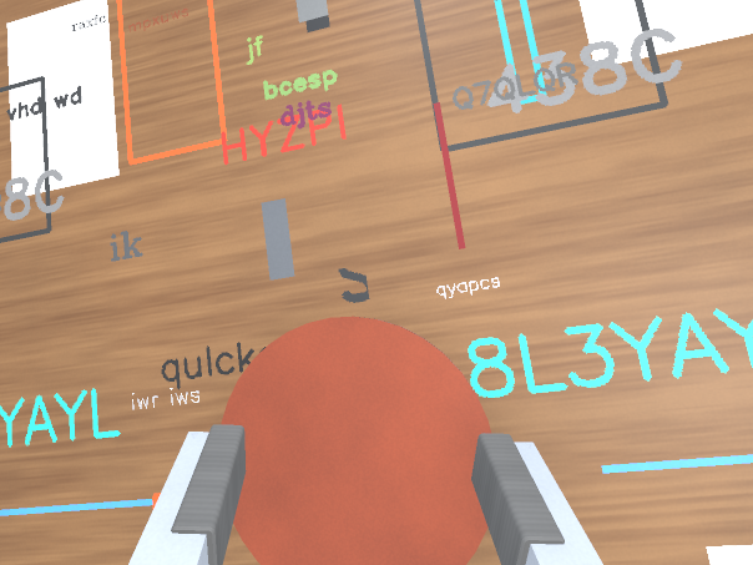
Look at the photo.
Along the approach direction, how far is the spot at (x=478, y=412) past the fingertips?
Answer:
Roughly 1 centimetre ahead of the tips.
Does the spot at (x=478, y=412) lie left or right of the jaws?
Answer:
Pretty sure it's right.
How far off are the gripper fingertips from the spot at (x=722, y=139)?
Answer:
Looks like 14 centimetres.
